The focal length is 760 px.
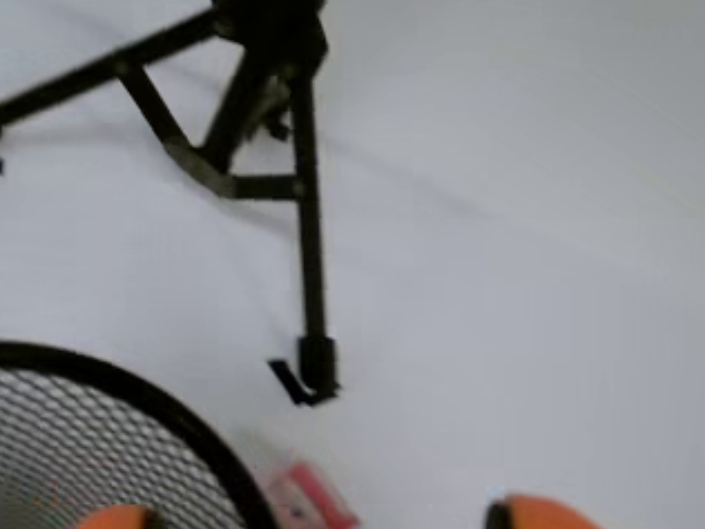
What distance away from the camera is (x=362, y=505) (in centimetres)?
26.5

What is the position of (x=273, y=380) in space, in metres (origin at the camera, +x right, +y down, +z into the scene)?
(-0.030, 0.044, 0.284)

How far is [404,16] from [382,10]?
0.010 m

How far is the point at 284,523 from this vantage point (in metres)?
0.233

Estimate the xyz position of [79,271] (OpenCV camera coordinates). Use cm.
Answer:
(-10.2, 0.2, 27.5)

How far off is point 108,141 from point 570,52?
20.9cm

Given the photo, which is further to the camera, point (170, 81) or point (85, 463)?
point (170, 81)

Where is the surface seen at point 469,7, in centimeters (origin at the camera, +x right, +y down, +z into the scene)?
(5.0, -11.2, 35.9)

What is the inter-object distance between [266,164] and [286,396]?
11.6 cm

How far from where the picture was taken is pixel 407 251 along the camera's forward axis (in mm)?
375

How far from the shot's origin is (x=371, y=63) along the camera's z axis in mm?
372

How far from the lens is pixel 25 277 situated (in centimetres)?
26.2

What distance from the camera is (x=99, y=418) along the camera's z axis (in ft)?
0.433

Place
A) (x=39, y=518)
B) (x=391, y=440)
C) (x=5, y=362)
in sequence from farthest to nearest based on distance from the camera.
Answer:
1. (x=391, y=440)
2. (x=39, y=518)
3. (x=5, y=362)

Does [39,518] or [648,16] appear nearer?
[39,518]

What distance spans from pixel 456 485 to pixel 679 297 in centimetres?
20.3

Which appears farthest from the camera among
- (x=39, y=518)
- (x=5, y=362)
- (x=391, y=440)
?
(x=391, y=440)

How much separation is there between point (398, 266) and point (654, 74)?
141 millimetres

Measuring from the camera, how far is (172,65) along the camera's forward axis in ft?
1.213

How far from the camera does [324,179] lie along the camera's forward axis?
380mm

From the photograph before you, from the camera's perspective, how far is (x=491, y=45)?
368 mm

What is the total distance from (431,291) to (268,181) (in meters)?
0.115

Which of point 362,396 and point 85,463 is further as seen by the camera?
point 362,396
